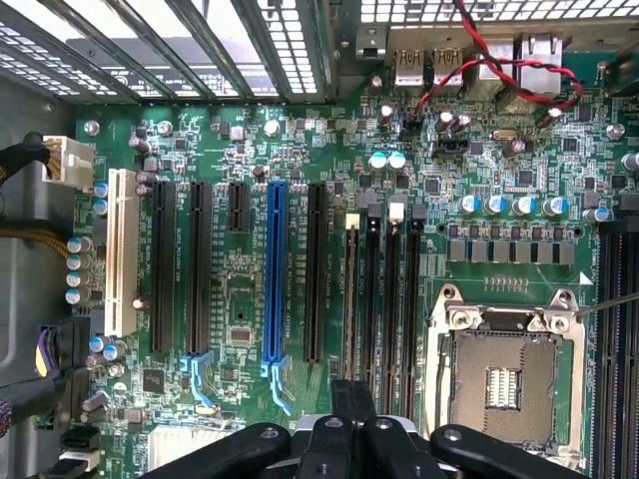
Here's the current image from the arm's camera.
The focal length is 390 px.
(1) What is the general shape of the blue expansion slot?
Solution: Long and narrow
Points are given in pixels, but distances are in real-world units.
(2) Q: distance between the spot at [523, 424] and the spot at [473, 398]?
Solution: About 1.1 in.
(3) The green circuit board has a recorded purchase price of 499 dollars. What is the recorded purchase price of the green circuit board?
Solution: The recorded purchase price of the green circuit board is 499 dollars.
(4) how much further is the processor socket seen at [501, 375] than the spot at [171, 40] from the cam
Solution: About 2.0 in.
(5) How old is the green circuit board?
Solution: The photo cannot show its age.
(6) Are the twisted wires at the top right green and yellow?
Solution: No, they are red and black.
(7) Give me the depth of the spot at [541, 196].
Solution: About 7.7 in.
